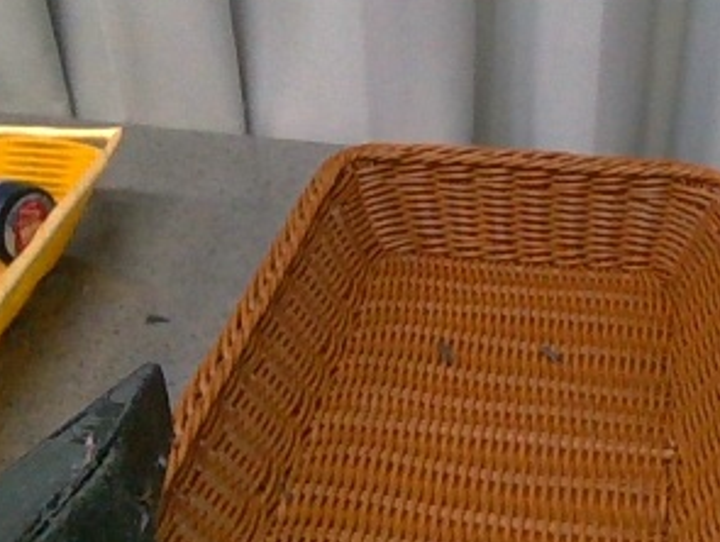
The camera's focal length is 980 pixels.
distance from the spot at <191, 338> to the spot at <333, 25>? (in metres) 0.246 metres
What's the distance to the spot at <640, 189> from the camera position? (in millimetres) 542 millimetres
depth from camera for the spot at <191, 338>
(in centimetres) 55.3 centimetres
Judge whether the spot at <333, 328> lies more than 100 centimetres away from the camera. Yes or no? no
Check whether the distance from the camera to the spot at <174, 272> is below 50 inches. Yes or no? yes
